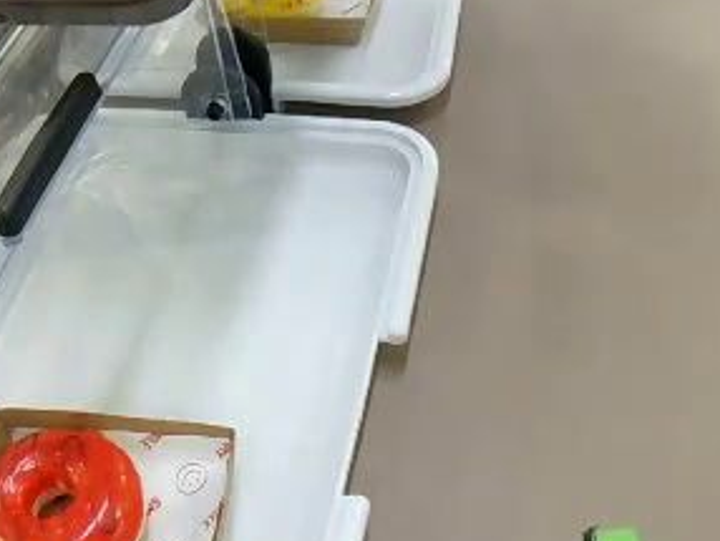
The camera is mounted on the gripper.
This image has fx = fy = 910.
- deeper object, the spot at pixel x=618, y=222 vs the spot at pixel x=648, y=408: the spot at pixel x=618, y=222
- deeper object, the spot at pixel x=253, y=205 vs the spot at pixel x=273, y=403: the spot at pixel x=253, y=205
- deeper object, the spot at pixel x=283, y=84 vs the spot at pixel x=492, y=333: the spot at pixel x=283, y=84
